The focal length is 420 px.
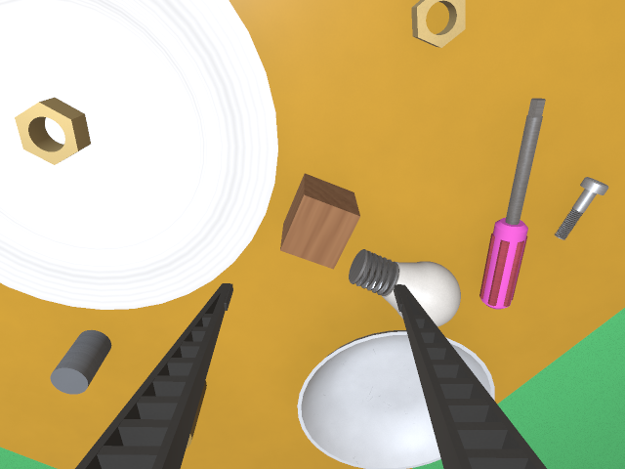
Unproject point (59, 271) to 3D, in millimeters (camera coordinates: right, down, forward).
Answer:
(-181, 26, 298)

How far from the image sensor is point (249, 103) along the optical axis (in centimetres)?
24.5

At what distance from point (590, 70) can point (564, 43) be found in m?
0.025

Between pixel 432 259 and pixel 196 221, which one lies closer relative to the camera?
pixel 196 221

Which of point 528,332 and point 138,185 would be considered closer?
point 138,185

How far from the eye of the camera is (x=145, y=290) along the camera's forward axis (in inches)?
11.97

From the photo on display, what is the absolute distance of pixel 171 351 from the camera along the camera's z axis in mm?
151

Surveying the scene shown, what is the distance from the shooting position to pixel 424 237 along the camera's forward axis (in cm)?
30.1

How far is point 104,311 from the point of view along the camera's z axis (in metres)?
0.328

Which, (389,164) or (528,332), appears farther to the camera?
(528,332)

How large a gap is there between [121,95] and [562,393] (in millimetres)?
1550

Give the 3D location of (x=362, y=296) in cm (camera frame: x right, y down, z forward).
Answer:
(3.9, 4.8, 32.4)

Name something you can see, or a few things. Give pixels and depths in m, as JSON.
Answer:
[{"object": "bolt", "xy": [581, 205], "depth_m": 0.279}, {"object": "screwdriver", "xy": [511, 226], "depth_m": 0.278}, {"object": "bowl", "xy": [375, 404], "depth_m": 0.372}, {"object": "block", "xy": [319, 222], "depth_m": 0.251}, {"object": "nut", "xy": [450, 28], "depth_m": 0.229}, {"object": "plate", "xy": [145, 155], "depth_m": 0.267}]

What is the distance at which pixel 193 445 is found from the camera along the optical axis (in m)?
0.401

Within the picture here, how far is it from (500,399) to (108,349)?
13.45 inches

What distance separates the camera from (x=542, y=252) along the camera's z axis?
0.307 metres

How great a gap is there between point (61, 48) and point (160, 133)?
69 mm

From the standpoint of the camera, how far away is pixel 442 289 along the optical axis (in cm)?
27.3
